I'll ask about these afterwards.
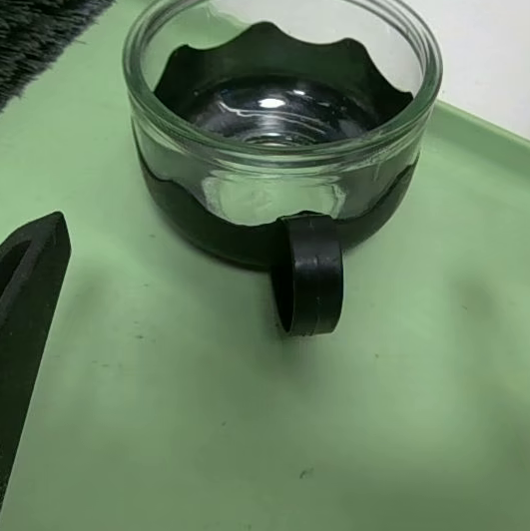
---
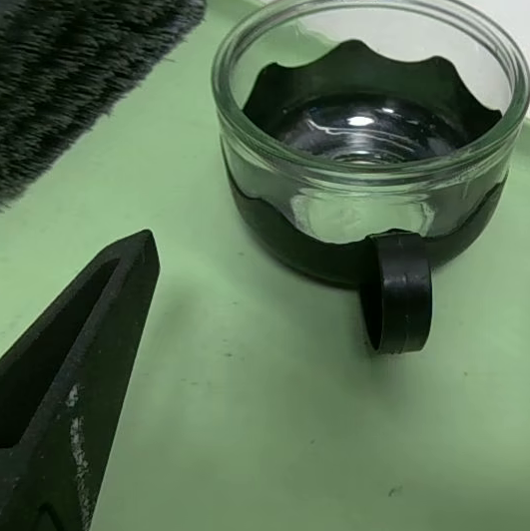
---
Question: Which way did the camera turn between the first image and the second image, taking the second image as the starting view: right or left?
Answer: right

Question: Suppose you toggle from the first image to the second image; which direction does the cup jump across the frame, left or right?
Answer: right

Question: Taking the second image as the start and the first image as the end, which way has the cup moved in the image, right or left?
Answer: left

